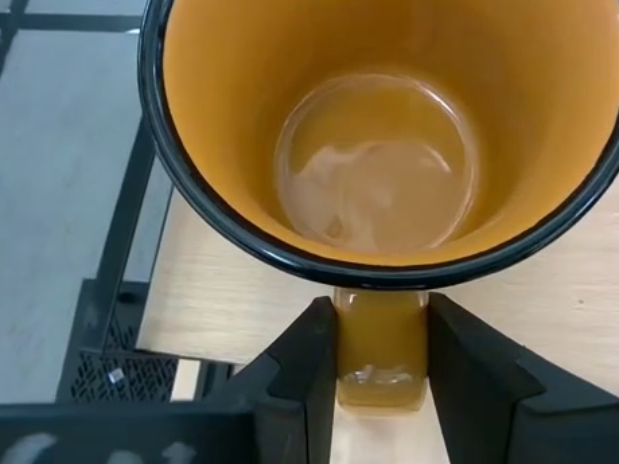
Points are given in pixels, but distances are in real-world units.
The point at (396, 405) and the point at (71, 50) are 171.2 cm apart.
The point at (575, 47) and the point at (55, 201) are 146.6 cm apart.
The point at (80, 144) and the point at (113, 377) are 106.5 cm apart.
In this photo, of the point at (272, 131) and the point at (55, 201), the more distant one is the point at (55, 201).
